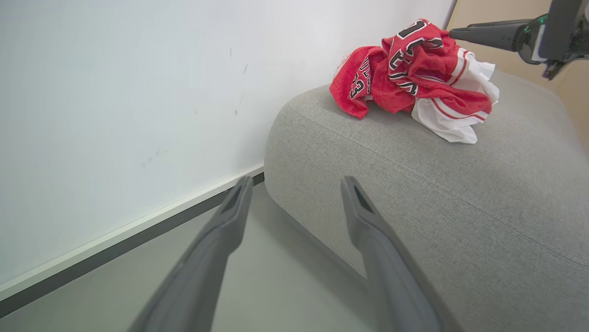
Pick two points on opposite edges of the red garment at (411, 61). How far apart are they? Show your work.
True size ≈ 12.5 cm
Endpoints: (410, 111), (412, 24)
Size in the image = sqrt((412 - 410)^2 + (111 - 24)^2) = 87 px
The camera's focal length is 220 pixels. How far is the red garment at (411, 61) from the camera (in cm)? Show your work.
Depth = focal length * true size / size in the image = 220 * 12.5 / 87 = 31.6 cm
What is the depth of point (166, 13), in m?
0.34
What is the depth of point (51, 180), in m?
0.33
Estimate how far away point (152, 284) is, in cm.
44.2
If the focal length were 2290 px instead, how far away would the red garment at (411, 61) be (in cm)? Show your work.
Depth = focal length * true size / size in the image = 2290 * 12.5 / 87 = 329.0 cm
